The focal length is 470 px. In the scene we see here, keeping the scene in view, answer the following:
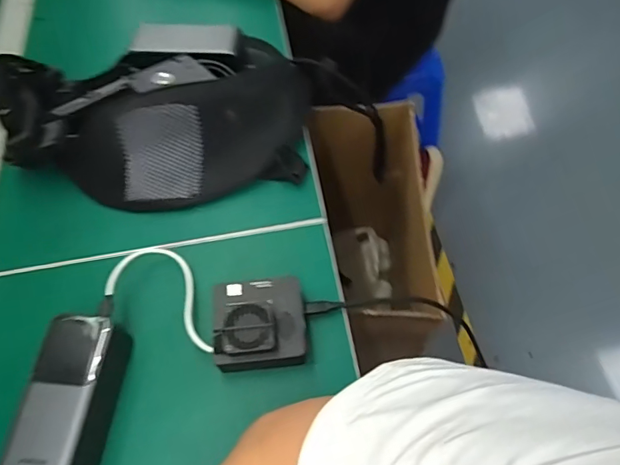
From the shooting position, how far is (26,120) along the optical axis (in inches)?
18.75

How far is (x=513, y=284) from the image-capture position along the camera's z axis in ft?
5.156

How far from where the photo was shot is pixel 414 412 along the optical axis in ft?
0.765

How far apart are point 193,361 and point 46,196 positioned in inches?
10.04

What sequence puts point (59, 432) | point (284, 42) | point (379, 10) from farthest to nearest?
point (379, 10) > point (284, 42) > point (59, 432)

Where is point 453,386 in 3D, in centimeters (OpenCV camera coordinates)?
(7.5, 8.0, 24.3)

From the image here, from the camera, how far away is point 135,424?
39.7cm

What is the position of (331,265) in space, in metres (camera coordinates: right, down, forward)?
(0.021, 0.032, 0.451)

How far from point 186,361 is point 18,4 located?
589 mm

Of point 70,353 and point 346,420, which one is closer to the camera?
point 346,420

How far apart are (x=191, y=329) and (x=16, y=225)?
24.1cm

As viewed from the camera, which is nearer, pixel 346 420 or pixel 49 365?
pixel 346 420

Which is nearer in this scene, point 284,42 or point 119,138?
point 119,138

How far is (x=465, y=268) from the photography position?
1700mm

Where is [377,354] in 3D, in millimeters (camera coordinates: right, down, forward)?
(102, 186, 711)

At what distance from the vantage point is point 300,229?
18.10 inches

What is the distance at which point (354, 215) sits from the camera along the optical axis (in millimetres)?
1101

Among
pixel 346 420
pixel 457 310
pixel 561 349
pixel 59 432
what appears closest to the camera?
pixel 346 420

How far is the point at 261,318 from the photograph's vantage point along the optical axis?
0.383 meters

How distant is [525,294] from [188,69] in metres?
1.422

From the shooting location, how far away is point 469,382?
0.243m

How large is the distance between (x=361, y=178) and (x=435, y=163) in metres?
0.285
